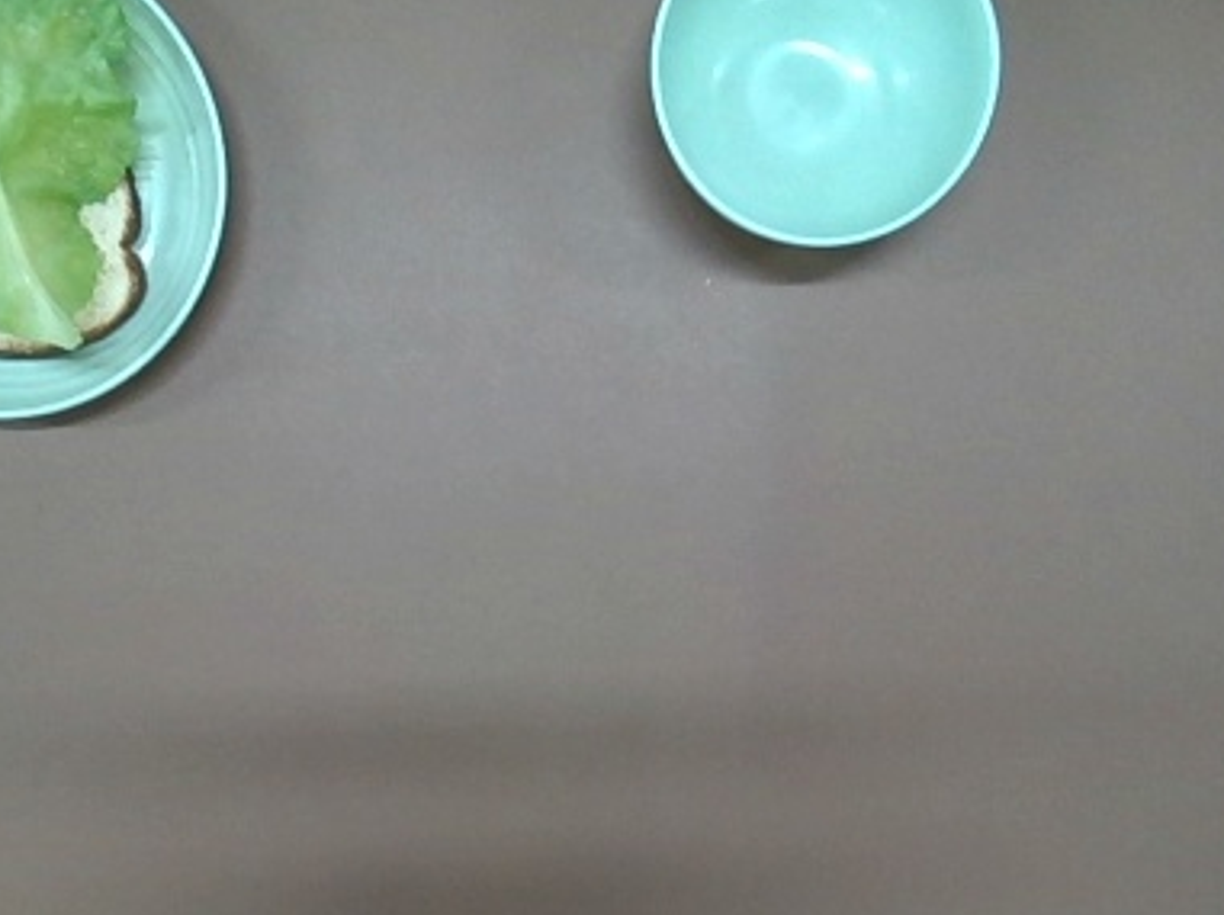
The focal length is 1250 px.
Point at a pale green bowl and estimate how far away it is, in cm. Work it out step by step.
Position in the image: (827, 40)
Edge pixels: (653, 64), (997, 64)
Span in pixels = 997 − 653 = 344 px
Real span ≈ 13.4 cm
Depth = focal length × real span / span in pixels = 1250 × 13.4 / 344 = 48.7 cm
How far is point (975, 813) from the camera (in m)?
0.573
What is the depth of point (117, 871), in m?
0.582
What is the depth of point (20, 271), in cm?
50.6
